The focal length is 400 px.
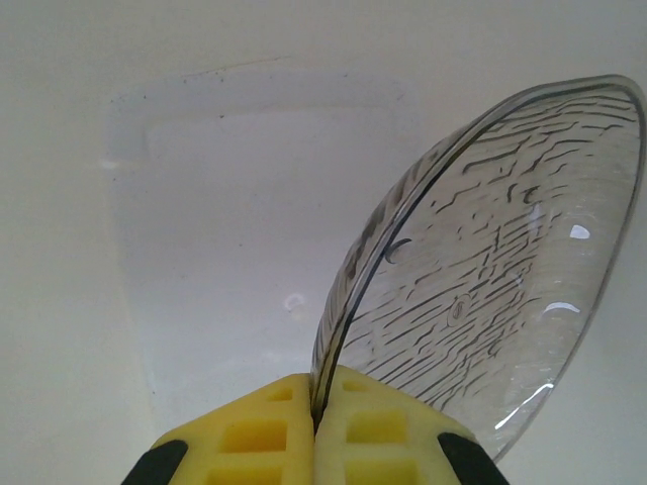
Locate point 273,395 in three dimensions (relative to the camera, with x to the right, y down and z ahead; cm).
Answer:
(-0.9, 2.9, 7.7)

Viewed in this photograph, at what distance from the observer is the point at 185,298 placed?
225 millimetres

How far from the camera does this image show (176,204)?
0.700ft

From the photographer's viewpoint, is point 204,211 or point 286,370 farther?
point 286,370

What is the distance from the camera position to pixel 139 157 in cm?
20.3

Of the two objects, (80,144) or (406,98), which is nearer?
(80,144)

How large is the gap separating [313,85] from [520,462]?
35.7cm

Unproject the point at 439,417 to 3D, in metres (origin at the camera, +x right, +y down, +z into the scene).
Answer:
(0.021, 0.030, 0.068)

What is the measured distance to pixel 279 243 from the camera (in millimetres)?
234

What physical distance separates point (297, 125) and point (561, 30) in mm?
205

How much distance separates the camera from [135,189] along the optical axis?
0.674ft

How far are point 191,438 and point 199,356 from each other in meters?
0.182

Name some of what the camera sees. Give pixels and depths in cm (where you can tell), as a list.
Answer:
- white bin (61, 303): 20.5 cm
- clear plate (485, 273)

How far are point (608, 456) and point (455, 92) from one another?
1.259 feet

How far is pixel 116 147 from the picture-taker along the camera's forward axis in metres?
0.199

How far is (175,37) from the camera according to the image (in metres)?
0.198

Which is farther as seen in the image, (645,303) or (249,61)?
(645,303)

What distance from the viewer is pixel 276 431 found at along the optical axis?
0.238 feet
